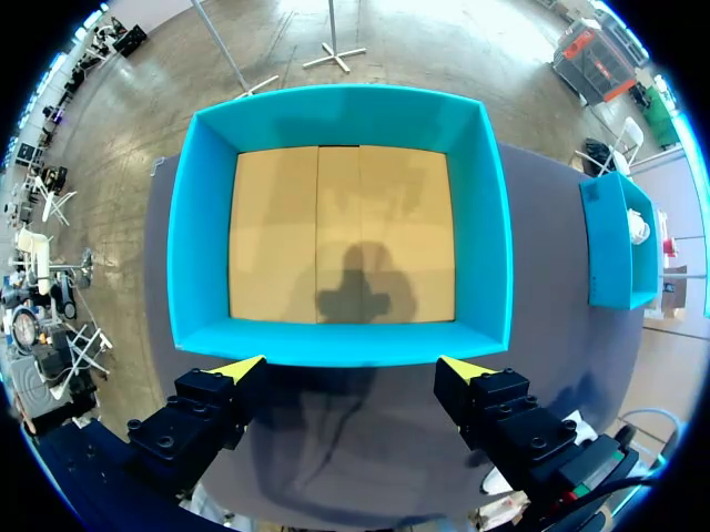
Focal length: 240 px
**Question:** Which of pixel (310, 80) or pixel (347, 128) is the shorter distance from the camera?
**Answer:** Pixel (347, 128).

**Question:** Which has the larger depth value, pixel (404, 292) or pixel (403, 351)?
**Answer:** Pixel (404, 292).

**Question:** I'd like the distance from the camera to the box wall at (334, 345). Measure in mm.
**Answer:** Approx. 246 millimeters.

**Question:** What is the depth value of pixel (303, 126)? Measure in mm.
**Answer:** Approx. 283 millimeters.

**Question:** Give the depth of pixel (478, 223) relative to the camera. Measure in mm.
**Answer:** Approx. 263 millimeters.

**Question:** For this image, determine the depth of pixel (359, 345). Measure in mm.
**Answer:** Approx. 245 millimeters.

